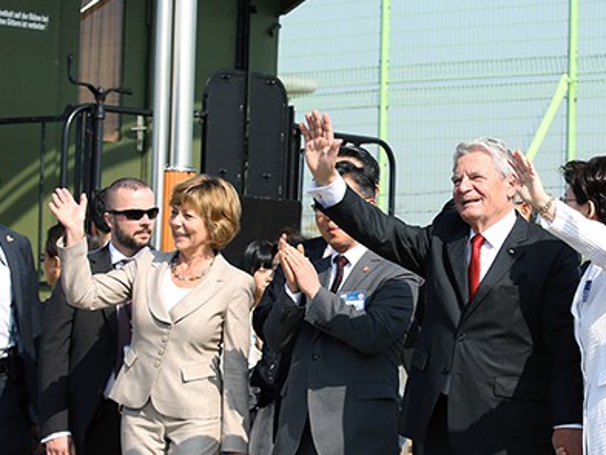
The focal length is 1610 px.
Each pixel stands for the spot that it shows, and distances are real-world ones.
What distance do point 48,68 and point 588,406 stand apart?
5.36 metres

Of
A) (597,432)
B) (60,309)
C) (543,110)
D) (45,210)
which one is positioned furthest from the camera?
(543,110)

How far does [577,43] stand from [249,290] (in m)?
7.73

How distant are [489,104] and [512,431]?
331 inches

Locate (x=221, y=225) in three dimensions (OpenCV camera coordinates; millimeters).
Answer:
(-318, -6, 6275)

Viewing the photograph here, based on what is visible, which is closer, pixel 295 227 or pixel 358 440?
pixel 358 440

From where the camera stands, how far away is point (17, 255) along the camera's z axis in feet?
23.4

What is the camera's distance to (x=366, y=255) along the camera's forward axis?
635 cm

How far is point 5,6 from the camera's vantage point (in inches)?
381

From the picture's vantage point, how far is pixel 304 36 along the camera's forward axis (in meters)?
15.1

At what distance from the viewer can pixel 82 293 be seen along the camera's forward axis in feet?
20.4

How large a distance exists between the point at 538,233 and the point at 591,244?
571 mm

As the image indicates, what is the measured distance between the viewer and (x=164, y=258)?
651cm

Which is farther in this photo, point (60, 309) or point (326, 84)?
point (326, 84)

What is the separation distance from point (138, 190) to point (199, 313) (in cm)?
93

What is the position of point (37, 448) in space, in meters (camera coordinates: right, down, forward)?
(-1.21, 1.01, 7.39)

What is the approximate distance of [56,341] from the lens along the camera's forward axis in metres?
6.79

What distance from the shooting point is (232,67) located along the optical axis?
10738mm

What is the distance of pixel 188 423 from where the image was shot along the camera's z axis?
6136 mm

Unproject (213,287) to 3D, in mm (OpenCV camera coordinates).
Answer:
(-346, 233, 6254)

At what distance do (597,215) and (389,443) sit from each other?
1.18m

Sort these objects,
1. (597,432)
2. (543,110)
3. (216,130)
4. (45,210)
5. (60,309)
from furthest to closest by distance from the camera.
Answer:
(543,110) → (45,210) → (216,130) → (60,309) → (597,432)

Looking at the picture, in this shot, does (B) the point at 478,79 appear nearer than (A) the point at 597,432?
No
